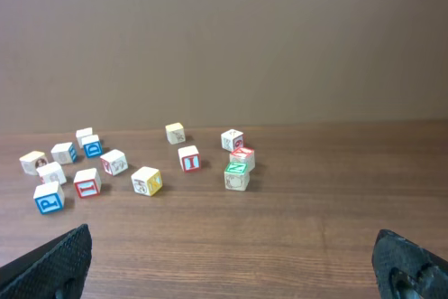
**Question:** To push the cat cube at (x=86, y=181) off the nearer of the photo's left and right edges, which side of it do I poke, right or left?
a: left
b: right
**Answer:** b

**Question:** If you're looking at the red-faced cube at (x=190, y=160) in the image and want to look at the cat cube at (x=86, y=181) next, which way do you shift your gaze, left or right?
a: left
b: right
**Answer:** a

